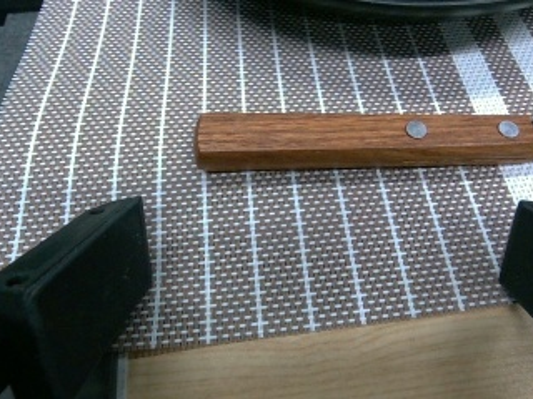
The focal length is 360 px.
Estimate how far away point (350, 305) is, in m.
0.091
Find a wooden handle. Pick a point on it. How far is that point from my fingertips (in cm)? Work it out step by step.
Where the fingertips would meet: at (322, 223), depth ≈ 11.4 cm
Wooden handle: at (245, 142), depth ≈ 9.9 cm
Ahead = object depth − fingertip depth = 9.9 − 11.4 = -1.5 cm
Right of the fingertips ≈ -2.2 cm
Down from the fingertips ≈ -2.3 cm
Distance = √(ahead² + right² + down²) = √((-1.5)² + (-2.2)² + (-2.3)²) = 3.5 cm
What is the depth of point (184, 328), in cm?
8.8
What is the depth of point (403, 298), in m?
0.092
